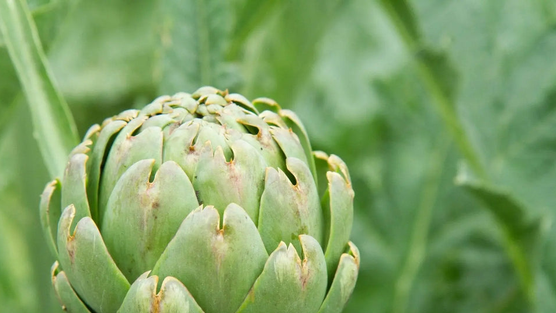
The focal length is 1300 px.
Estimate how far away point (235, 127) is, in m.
0.413
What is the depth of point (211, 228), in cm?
38.6
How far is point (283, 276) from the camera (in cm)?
39.1
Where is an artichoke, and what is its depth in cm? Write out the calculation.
Location: (202, 237)
Edges: (44, 228), (355, 247)
Size in the image = √((355 - 44)² + (247 - 228)²) = 312 px
Real size ≈ 9.5 cm
Depth = focal length × real size / size in the image = 1300 × 9.5 / 312 = 39.6 cm
